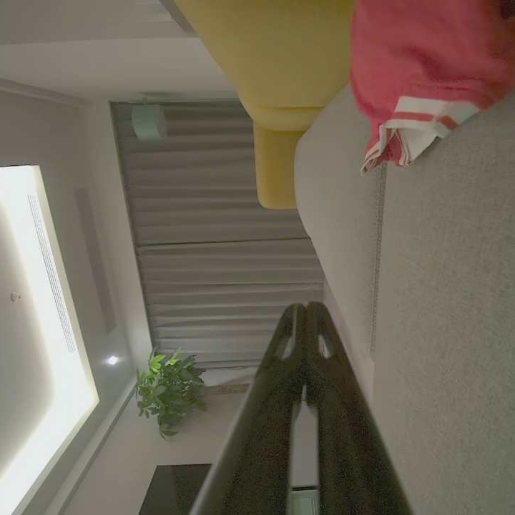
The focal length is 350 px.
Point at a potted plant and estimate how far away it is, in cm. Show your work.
Pixel: (169, 383)
Opposite edges: (169, 357), (173, 434)
Size in the image = sqrt((173 - 169)**2 + (434 - 357)**2) = 77 px
True size ~ 74.3 cm
Distance from the camera = focal length * true size / size in the image = 350 * 74.3 / 77 = 337.7 cm
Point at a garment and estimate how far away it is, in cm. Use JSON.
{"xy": [443, 56], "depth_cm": 14.9}
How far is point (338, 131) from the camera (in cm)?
72.7
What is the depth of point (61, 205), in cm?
298.4
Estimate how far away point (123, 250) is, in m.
3.69
